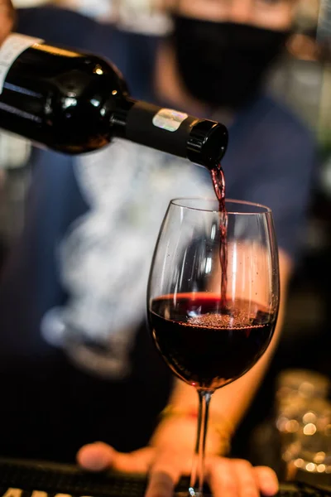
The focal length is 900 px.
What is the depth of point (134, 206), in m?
1.111
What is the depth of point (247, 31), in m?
1.051
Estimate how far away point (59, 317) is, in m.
1.114
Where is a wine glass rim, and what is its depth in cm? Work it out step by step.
Position in the image: (227, 200)
Edges: (170, 201), (271, 209)
Apparent span = √((271 - 170)² + (209 - 201)²) = 101 px
Real span ≈ 7.2 cm
Depth = focal length · real span / apparent span = 900 · 7.2 / 101 = 64.2 cm
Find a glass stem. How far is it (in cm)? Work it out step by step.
Position in the image: (200, 444)
Edges: (195, 494), (205, 390)
Apparent span = √((205 - 195)² + (494 - 390)²) = 104 px
Real span ≈ 7.4 cm
Depth = focal length · real span / apparent span = 900 · 7.4 / 104 = 64.0 cm
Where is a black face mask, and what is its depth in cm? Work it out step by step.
Position in the image: (223, 59)
Edges: (175, 53), (270, 64)
Apparent span = √((270 - 175)² + (64 - 53)²) = 96 px
Real span ≈ 11.4 cm
Depth = focal length · real span / apparent span = 900 · 11.4 / 96 = 106.9 cm
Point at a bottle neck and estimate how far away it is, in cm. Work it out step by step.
Position in the image: (170, 131)
Edges: (112, 113), (225, 149)
Apparent span = √((225 - 112)² + (149 - 113)²) = 119 px
Real span ≈ 8.2 cm
Depth = focal length · real span / apparent span = 900 · 8.2 / 119 = 62.0 cm
